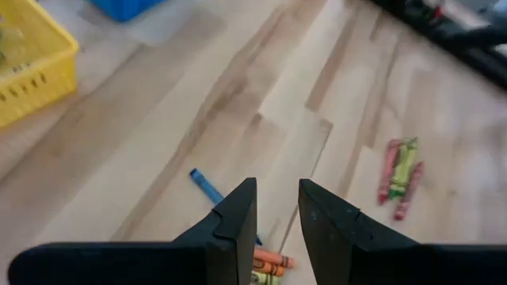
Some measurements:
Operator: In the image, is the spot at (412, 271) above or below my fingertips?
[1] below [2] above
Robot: [1] below
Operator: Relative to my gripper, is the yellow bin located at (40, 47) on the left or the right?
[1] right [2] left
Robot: [2] left
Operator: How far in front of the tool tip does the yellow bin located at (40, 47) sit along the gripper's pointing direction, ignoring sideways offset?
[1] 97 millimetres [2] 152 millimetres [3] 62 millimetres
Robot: [2] 152 millimetres
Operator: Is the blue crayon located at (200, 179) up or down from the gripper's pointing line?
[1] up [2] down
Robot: [2] down
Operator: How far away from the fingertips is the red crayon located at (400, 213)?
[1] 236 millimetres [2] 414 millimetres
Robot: [1] 236 millimetres
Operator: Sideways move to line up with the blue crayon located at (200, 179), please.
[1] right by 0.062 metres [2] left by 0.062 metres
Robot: [2] left by 0.062 metres
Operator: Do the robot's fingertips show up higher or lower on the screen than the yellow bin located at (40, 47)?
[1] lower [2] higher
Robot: [1] lower
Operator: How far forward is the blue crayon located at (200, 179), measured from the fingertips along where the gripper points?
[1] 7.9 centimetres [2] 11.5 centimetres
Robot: [2] 11.5 centimetres
